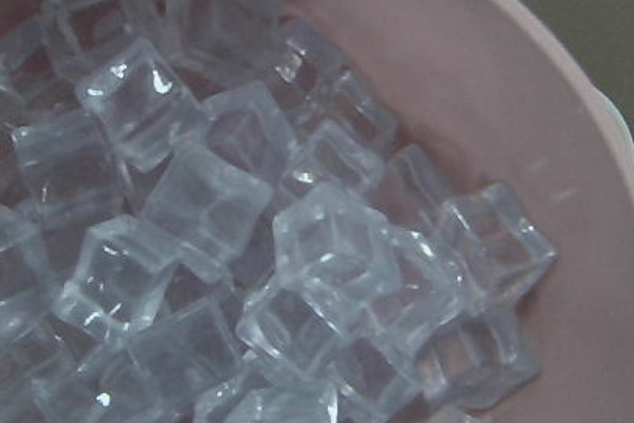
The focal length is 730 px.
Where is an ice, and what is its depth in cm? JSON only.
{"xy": [144, 106], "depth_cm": 17.4}
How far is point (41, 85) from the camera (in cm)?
17.2
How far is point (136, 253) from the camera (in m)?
0.176
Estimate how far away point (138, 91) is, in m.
0.174
